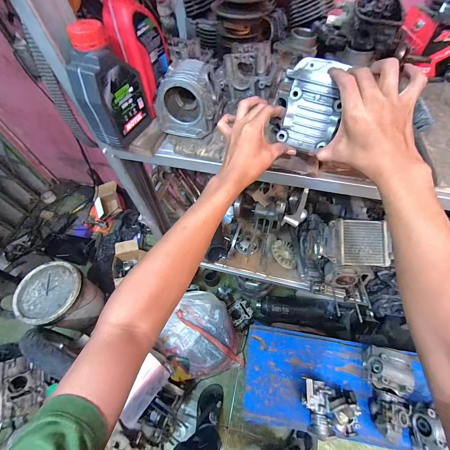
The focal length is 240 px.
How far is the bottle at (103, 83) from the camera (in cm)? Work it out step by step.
Endpoints: (72, 21), (132, 141)
Real size ~ 24.8 cm
Size in pixels = sqrt((132 - 72)**2 + (141 - 21)**2) = 134 px
Depth = focal length * real size / size in pixels = 240 * 24.8 / 134 = 44.4 cm
